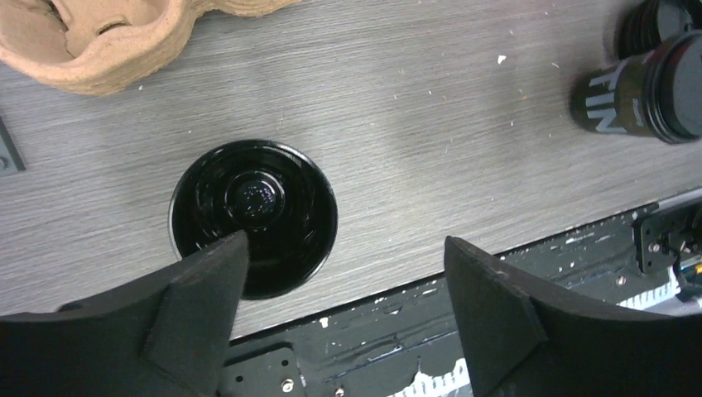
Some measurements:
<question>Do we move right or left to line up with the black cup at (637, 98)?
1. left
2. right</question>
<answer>2</answer>
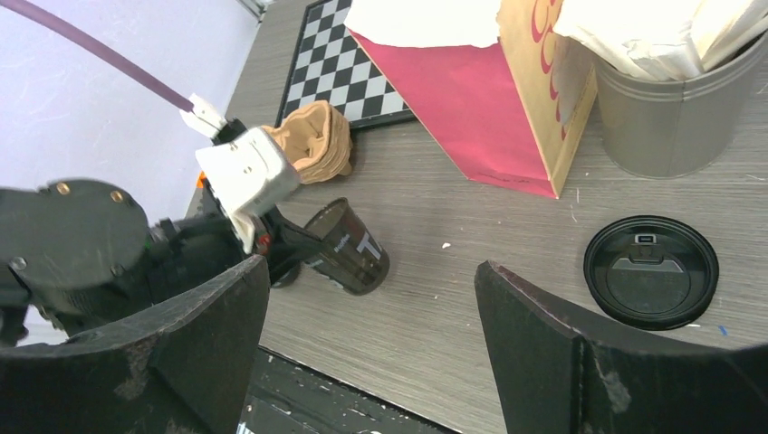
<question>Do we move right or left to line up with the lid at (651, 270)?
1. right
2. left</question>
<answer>1</answer>
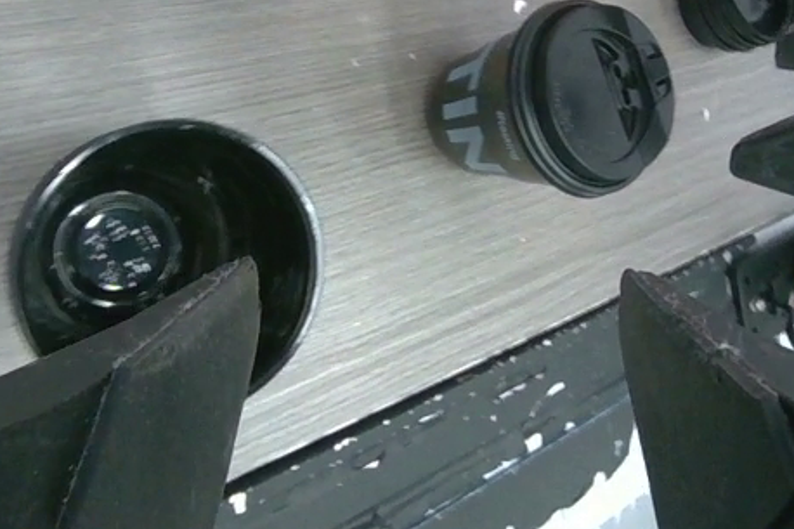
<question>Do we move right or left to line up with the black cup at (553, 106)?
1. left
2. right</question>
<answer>2</answer>
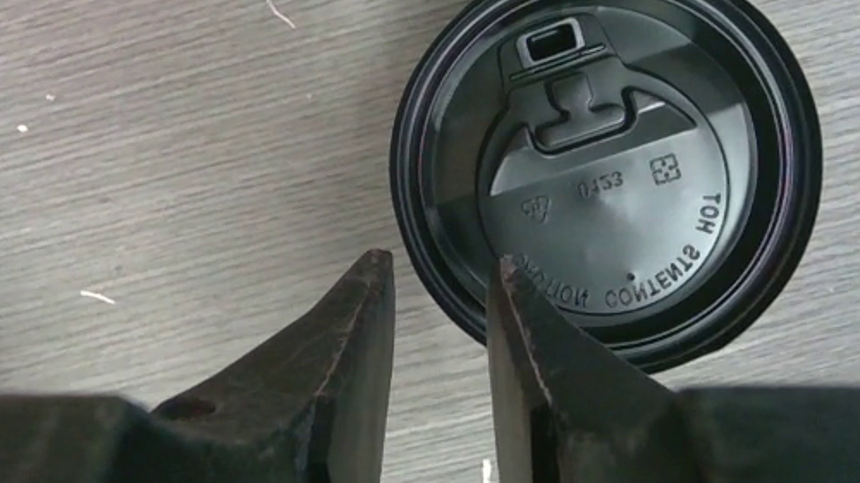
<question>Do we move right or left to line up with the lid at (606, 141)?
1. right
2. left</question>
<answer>1</answer>
